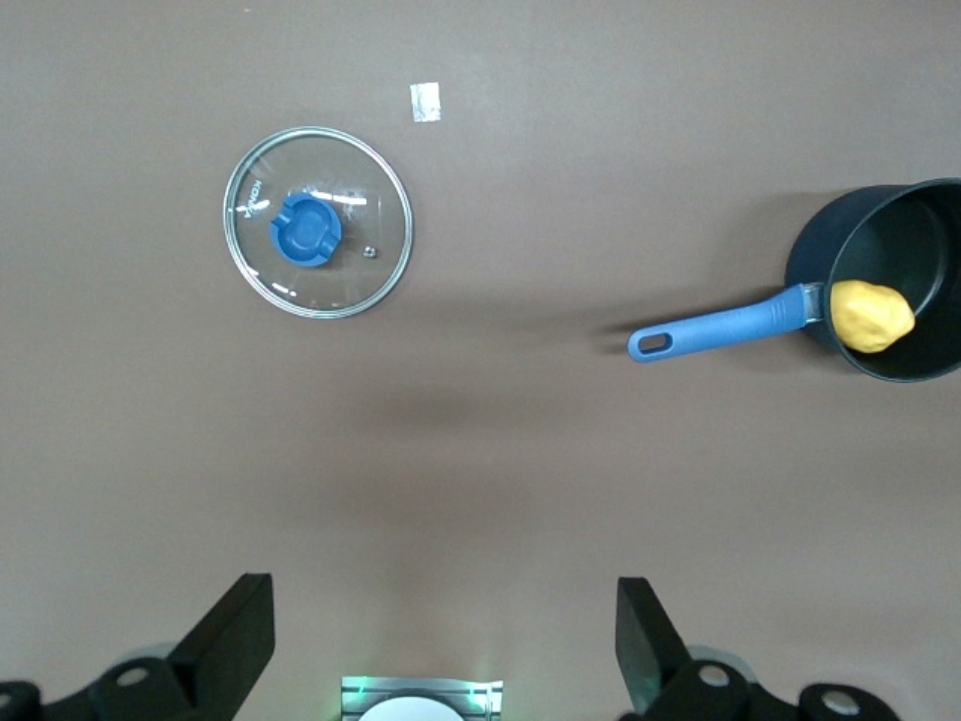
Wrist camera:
Toward the blue knob, the small white scrap must move in the image in this vertical direction: down.
Centring the blue knob horizontally in the photo means moving it to the right.
